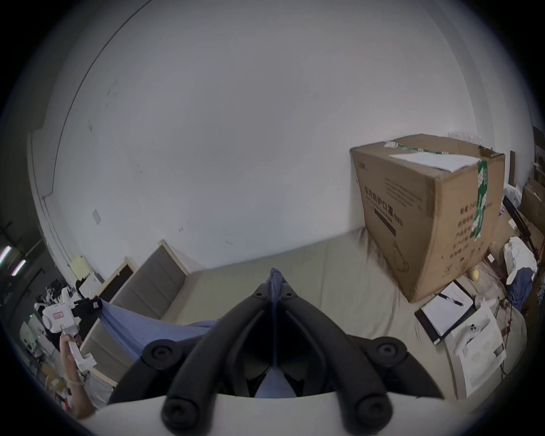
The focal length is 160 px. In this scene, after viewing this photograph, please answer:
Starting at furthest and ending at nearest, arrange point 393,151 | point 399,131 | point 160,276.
point 160,276
point 399,131
point 393,151

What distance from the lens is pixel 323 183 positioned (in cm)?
85.9

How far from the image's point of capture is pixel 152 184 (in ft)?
3.098

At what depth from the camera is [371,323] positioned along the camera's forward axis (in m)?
0.438

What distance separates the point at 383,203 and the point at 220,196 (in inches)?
34.12

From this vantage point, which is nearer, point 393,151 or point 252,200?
point 393,151

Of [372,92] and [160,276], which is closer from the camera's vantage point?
[372,92]

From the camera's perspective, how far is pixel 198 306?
2.838 feet

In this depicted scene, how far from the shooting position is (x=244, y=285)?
35.69 inches

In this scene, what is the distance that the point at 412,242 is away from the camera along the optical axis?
38.7 centimetres

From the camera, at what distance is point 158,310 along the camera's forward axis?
85.5cm

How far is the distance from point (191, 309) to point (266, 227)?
0.739m

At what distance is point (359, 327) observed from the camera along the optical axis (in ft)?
1.473

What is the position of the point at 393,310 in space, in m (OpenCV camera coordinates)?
(0.460, 0.348, 0.431)

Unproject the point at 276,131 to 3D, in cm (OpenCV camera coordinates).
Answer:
(2.2, -44.7, 75.4)

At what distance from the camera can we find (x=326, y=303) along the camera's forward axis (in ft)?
1.995

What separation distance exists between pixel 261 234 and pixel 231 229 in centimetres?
20.3

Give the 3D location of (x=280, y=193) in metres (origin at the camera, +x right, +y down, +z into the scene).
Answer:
(0.045, -0.140, 0.910)

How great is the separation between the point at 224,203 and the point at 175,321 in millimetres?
850

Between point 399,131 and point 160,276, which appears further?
point 160,276

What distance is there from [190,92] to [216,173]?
1.738 ft

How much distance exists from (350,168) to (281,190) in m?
0.417

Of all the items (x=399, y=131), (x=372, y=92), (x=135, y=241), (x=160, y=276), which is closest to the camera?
(x=372, y=92)
